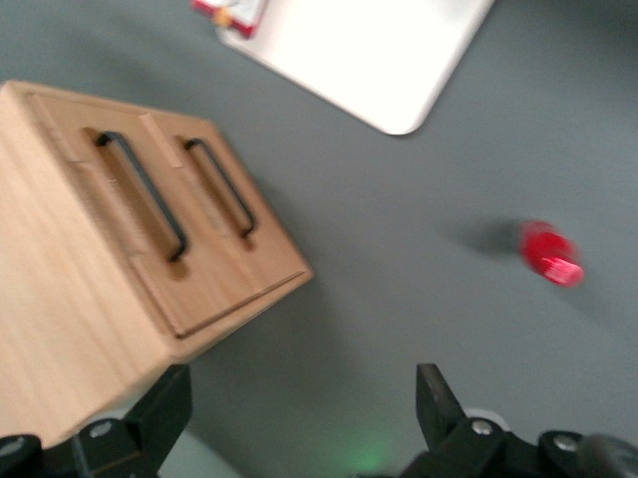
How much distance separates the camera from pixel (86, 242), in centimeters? 36.8 cm
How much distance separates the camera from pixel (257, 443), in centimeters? 80.0 cm
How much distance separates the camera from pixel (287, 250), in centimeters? 64.4 cm
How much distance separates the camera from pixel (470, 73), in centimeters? 52.9 cm
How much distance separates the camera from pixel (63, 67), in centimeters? 80.5 cm
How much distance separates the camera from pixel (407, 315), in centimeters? 62.9 cm
